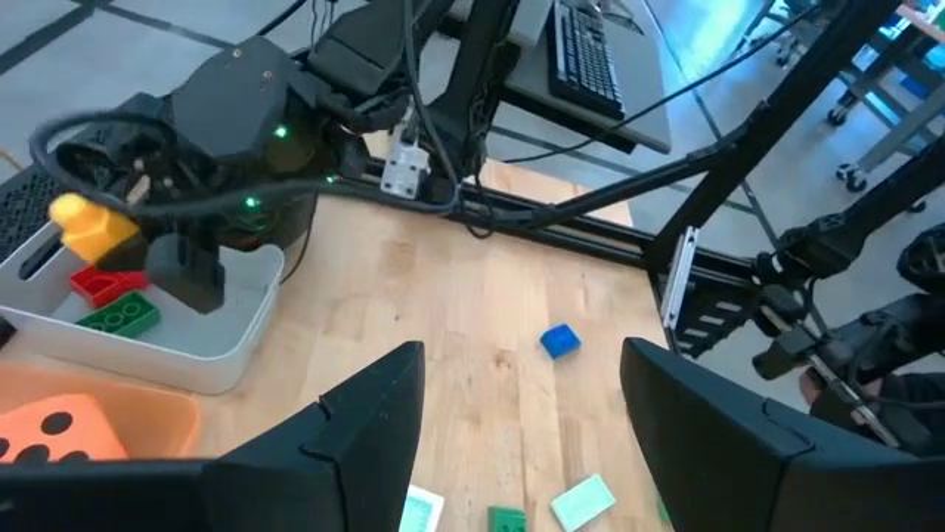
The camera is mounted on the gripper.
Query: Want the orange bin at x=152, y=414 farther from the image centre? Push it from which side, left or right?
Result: right
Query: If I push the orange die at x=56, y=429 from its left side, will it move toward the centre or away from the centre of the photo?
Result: toward the centre
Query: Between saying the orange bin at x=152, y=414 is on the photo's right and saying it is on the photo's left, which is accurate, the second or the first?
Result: the second
